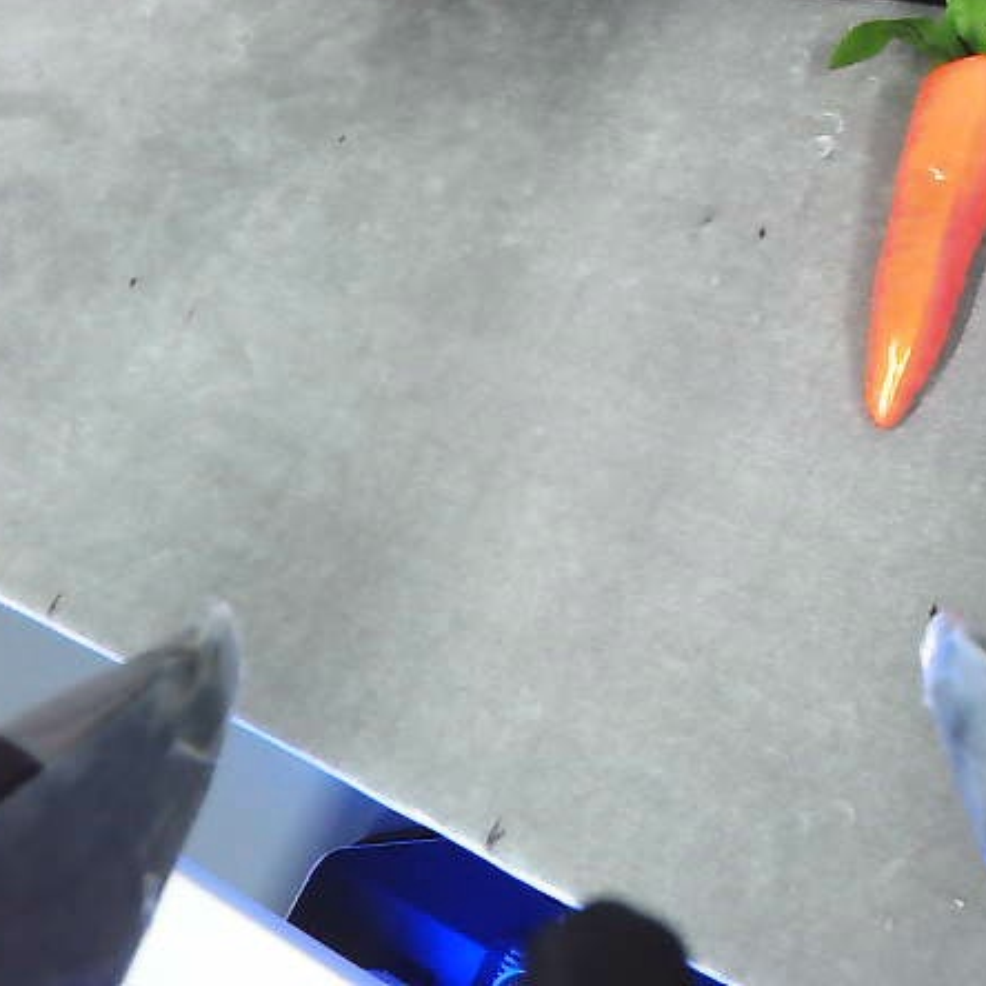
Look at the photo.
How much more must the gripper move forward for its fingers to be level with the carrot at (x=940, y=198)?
I'd say 245 mm.
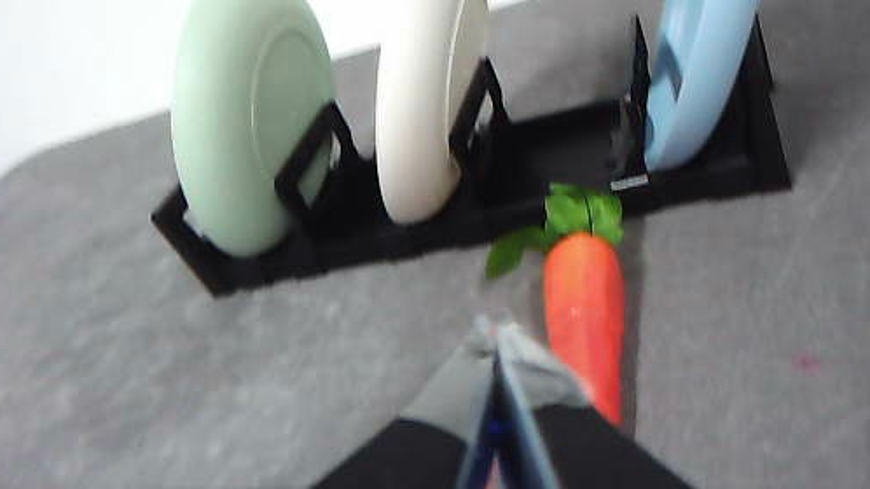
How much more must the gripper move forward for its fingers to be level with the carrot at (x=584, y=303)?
I'd say 212 mm.
